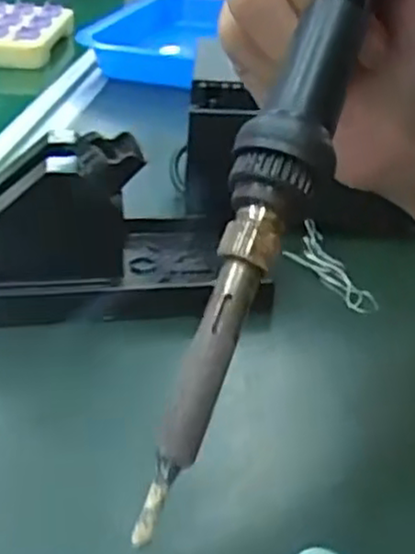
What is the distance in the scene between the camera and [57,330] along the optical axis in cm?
32.7

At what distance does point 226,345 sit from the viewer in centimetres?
14.5

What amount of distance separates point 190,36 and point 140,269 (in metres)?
0.557

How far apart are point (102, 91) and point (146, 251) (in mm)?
304

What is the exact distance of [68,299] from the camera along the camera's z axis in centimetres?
32.3

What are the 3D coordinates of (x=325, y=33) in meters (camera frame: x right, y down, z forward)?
(0.028, -0.057, 0.162)

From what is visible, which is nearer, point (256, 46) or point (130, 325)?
point (256, 46)

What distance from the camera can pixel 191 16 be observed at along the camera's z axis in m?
0.836

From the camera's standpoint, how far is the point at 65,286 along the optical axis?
323mm

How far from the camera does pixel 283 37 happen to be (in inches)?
7.59

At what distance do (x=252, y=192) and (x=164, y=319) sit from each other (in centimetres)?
19.1

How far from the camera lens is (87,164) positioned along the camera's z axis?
319 mm

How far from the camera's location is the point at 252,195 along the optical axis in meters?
0.151

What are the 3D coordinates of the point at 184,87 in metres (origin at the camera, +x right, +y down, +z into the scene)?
(-0.021, -0.169, 0.629)

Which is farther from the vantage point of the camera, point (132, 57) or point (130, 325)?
point (132, 57)

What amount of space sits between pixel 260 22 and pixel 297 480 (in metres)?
0.234

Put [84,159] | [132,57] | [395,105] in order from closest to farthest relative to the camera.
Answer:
1. [395,105]
2. [84,159]
3. [132,57]

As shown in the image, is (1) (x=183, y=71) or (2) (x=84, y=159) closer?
(2) (x=84, y=159)

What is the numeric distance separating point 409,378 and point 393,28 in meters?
0.213

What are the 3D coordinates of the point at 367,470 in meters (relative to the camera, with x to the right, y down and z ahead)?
(0.077, 0.092, 0.349)

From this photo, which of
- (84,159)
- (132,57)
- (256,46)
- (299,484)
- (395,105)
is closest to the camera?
(256,46)

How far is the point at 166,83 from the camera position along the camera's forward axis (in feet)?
2.075

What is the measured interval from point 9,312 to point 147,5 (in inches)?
21.79
